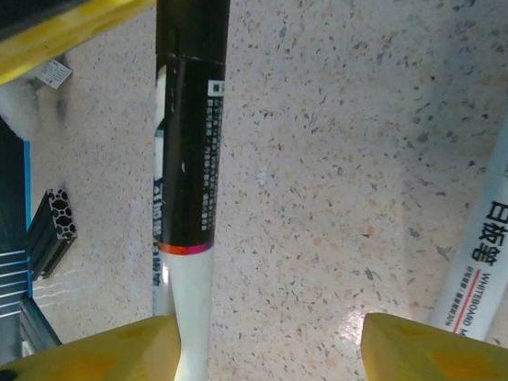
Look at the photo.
Q1. In the camera view, does sliding the loose red-ended pen at (505, 185) toward the black-ended pen at (189, 158) mean moving it right or left?
A1. Left

Q2. Tap the black-ended pen at (189, 158) on its side nearest the loose red-ended pen at (505, 185). Does it scoot left or right as the camera sees it?
A2. Left

